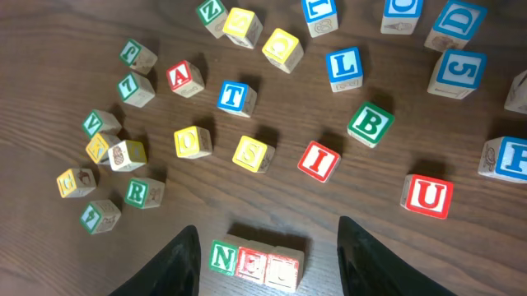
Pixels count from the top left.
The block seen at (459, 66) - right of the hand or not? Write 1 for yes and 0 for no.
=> 1
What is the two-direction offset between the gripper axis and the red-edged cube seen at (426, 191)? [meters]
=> The gripper should go 0.134 m right and 0.052 m down.
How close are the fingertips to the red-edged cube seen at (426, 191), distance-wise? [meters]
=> Something like 0.181 m.
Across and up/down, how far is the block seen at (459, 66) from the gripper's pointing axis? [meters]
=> The sideways and vertical offset from the gripper's axis to the block seen at (459, 66) is 0.163 m right and 0.041 m up.
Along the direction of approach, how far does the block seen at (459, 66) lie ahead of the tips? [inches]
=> Looks like 6.1 in.
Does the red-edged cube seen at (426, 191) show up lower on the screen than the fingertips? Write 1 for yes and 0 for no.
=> 0.
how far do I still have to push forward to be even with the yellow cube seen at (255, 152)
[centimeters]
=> 17.1 cm forward.
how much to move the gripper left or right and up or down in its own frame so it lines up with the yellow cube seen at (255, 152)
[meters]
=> The sideways and vertical offset from the gripper's axis to the yellow cube seen at (255, 152) is 0.006 m left and 0.046 m down.
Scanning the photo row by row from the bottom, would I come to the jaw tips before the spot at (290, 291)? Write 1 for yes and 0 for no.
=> 0.
